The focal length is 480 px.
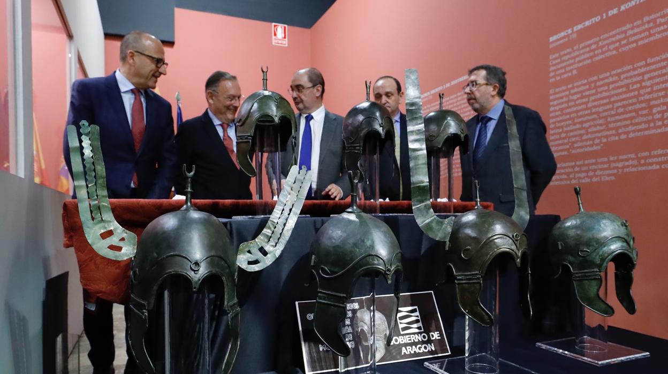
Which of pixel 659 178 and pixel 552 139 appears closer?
pixel 659 178

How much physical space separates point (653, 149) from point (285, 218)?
9.18ft

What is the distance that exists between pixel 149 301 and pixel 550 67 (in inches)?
154

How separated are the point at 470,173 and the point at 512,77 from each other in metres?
1.63

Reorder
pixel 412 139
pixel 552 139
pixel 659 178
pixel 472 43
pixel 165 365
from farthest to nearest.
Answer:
pixel 472 43
pixel 552 139
pixel 659 178
pixel 412 139
pixel 165 365

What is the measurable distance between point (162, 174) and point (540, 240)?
2372mm

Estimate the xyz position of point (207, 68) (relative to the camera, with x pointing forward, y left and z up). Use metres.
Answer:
(8.40, 2.21, 2.07)

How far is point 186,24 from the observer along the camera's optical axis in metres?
8.30

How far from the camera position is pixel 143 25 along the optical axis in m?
8.02

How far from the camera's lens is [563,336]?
2.67 m

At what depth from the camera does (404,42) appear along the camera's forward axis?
20.7 ft

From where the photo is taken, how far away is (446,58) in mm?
5504

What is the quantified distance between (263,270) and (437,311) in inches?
35.1

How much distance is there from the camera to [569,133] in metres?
3.99

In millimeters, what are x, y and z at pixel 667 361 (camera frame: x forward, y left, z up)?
(2273, -1575, -825)

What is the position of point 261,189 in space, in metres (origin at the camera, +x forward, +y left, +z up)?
(2.43, 0.37, -0.01)

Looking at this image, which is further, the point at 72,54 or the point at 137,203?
the point at 72,54

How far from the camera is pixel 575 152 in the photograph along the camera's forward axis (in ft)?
12.9

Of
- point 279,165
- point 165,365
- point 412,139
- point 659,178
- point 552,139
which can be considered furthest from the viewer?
point 552,139

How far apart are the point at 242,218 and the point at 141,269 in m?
0.59

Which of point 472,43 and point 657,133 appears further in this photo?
point 472,43

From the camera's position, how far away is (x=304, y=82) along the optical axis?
12.3 feet

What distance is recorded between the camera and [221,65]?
8.50 meters
